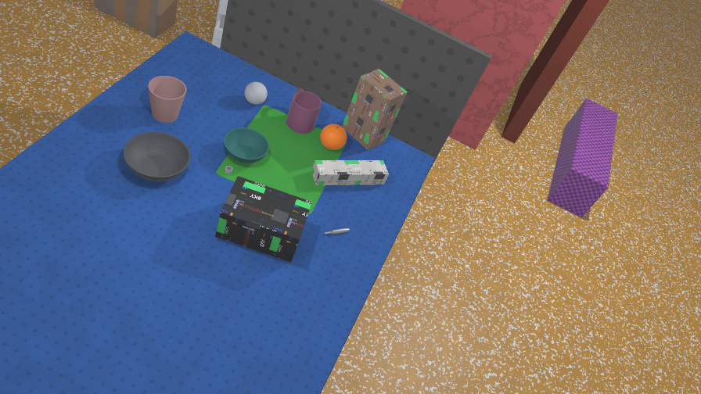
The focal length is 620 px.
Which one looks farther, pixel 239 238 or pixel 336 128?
pixel 336 128

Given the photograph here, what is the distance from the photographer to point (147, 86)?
4.939 ft

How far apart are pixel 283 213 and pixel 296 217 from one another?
1.06 inches

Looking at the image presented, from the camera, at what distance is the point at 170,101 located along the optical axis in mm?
1383

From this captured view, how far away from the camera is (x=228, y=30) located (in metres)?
1.96

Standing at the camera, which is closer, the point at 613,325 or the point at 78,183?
the point at 78,183

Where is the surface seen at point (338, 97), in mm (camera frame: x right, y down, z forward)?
(-38, -313, 1955)

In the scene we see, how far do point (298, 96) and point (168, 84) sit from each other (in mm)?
310

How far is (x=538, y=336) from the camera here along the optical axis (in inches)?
84.92

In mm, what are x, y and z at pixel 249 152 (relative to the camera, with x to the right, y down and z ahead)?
(-236, -105, 1451)

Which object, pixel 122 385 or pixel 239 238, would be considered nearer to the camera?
pixel 122 385

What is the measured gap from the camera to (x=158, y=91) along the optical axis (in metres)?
1.44

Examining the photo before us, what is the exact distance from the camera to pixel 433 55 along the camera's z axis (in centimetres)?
174.3

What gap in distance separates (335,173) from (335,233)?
0.15 metres

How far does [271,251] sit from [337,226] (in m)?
0.18

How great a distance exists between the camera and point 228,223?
1231 millimetres

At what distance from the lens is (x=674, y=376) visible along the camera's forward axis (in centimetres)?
221.7
